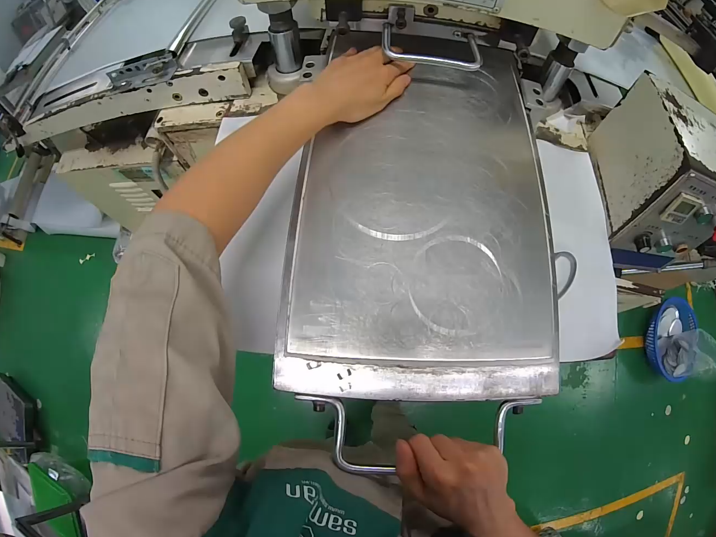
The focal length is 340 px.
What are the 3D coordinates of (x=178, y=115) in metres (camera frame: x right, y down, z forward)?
(-0.278, -0.228, 0.423)

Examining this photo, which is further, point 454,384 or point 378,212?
point 378,212

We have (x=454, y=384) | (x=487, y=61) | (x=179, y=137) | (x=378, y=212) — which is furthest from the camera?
(x=179, y=137)

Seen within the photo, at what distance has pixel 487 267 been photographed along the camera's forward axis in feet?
0.941

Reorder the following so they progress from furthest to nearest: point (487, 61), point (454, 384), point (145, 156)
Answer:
point (145, 156)
point (487, 61)
point (454, 384)

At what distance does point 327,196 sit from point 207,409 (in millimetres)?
214

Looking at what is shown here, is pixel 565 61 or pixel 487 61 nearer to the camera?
pixel 565 61

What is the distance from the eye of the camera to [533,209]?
0.994 ft

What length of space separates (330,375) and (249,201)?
0.500 feet

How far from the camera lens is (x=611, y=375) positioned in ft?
3.833

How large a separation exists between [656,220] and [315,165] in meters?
0.417

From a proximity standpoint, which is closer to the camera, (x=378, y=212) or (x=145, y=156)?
(x=378, y=212)

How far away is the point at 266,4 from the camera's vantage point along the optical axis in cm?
29.0

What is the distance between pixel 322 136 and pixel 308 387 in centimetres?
24.1

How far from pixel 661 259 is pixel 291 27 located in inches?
25.66

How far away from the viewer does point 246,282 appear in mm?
343

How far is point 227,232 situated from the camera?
22.6 cm

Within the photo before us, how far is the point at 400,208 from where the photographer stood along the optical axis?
30.5cm

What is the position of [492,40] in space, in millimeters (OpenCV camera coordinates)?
(160, -281, 320)

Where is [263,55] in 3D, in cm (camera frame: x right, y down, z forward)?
(-15.1, -32.1, 42.5)

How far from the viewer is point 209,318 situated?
0.618 feet

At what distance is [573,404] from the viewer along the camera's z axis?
1.168 m

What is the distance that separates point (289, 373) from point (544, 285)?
0.803ft
